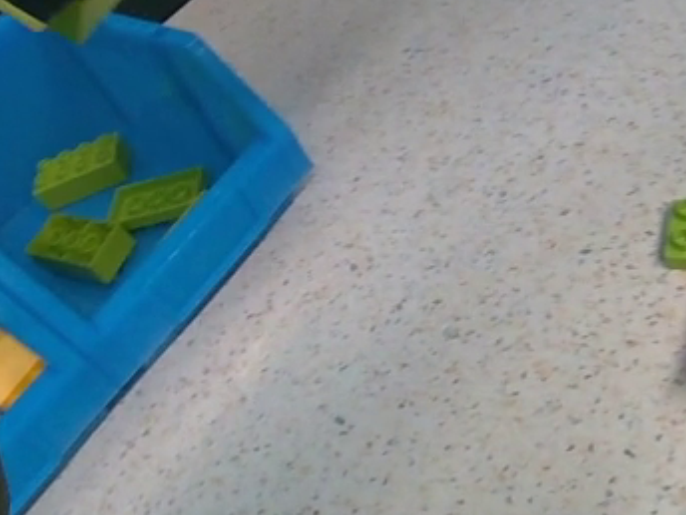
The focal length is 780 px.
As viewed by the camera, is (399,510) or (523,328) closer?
(399,510)

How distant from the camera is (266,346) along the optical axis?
1.314 ft

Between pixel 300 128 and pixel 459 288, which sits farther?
pixel 300 128

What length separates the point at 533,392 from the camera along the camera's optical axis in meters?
0.328

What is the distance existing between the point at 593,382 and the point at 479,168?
14.0cm

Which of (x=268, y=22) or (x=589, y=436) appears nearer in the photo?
(x=589, y=436)

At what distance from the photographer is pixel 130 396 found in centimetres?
41.7

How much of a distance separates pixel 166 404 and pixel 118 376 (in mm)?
30

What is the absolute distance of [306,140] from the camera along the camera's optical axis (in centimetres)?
48.6

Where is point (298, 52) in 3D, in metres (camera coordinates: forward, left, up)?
(0.550, 0.032, 0.147)

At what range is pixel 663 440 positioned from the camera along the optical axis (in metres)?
0.296

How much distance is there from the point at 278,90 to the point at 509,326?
26.1cm

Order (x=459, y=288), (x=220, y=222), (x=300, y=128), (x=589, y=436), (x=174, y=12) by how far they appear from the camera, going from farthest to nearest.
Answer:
(x=174, y=12) → (x=300, y=128) → (x=220, y=222) → (x=459, y=288) → (x=589, y=436)

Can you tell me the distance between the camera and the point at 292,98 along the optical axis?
51.8 cm

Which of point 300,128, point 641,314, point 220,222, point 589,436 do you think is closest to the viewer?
point 589,436

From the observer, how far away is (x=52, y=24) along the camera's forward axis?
0.210 meters

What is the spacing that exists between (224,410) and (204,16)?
37.5cm

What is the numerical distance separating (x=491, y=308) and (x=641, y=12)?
0.210 metres

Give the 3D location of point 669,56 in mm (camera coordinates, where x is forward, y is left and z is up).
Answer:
(407, -177, 108)

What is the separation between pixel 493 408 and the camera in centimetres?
33.1

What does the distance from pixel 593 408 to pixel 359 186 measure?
18.7 cm

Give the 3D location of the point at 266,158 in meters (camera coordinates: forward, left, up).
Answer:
(0.406, 0.040, 0.052)

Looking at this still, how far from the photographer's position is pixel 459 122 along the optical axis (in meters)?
0.442
